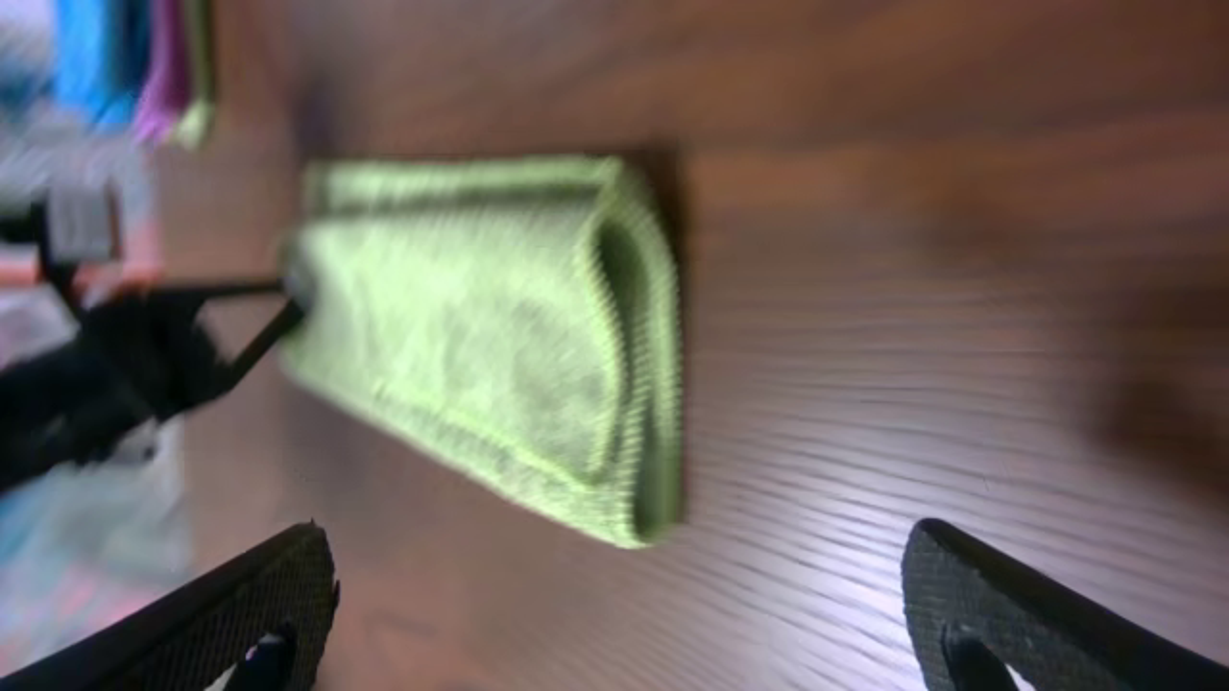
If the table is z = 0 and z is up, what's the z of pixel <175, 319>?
about 7.3 centimeters
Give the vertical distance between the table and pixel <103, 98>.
about 6.7 centimeters
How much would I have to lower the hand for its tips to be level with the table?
about 6.6 centimeters
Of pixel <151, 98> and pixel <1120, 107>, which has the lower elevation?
pixel <1120, 107>
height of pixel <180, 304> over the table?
about 7.0 centimeters
